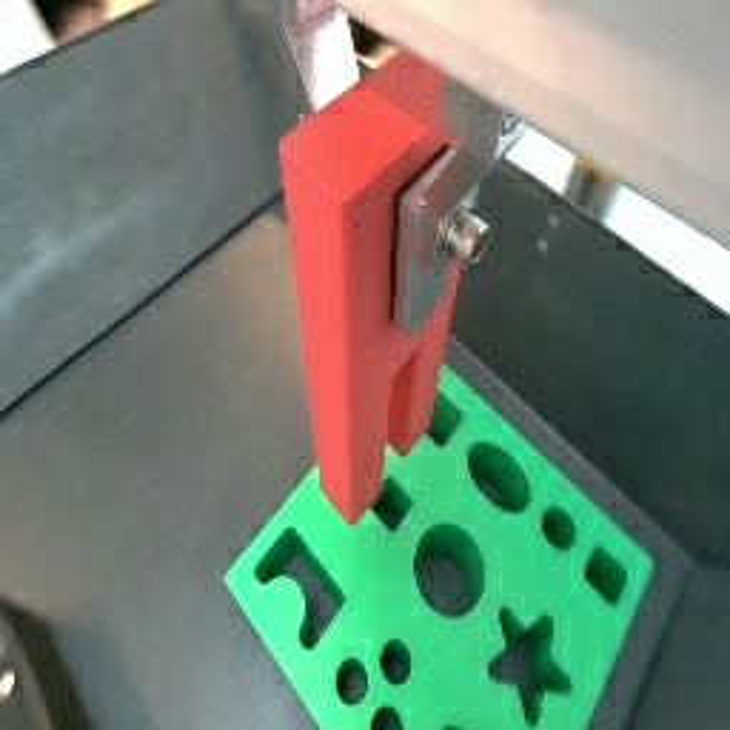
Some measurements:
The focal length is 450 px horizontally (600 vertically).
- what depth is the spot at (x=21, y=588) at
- roughly 37 cm
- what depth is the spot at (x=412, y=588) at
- roughly 33 cm
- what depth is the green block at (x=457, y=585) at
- roughly 37 cm
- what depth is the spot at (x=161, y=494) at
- roughly 41 cm
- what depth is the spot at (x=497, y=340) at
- roughly 45 cm
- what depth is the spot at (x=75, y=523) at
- roughly 40 cm
